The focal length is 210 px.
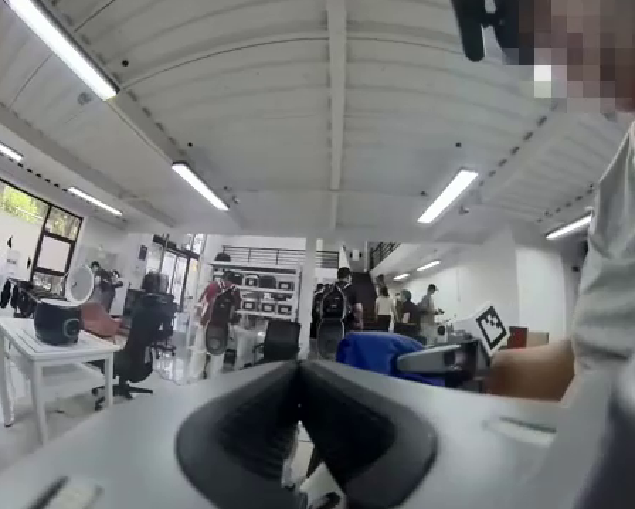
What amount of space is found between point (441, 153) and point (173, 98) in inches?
109.11

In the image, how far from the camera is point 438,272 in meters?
5.332

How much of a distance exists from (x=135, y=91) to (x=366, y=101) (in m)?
2.106

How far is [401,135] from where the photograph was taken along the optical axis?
6.399ft

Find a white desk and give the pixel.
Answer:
(46, 356)

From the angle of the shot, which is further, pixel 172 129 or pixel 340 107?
pixel 172 129

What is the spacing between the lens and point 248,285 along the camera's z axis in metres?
3.719

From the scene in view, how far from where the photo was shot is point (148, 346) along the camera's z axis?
1.508 metres

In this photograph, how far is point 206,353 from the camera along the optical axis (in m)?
2.357

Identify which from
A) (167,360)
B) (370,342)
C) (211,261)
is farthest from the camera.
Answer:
(211,261)

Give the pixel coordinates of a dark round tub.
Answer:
(57,319)

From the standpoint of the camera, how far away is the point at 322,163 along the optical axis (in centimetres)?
250.4

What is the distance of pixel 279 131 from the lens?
1.985 meters

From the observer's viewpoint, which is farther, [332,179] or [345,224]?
[345,224]

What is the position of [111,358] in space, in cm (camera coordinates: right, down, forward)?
(-124.7, 64.4, 87.6)

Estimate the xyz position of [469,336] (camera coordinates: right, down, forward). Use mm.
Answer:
(226, 118, 273)

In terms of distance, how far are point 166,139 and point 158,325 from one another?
2.040 metres

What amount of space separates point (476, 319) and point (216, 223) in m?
4.833

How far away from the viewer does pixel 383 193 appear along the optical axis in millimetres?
3004
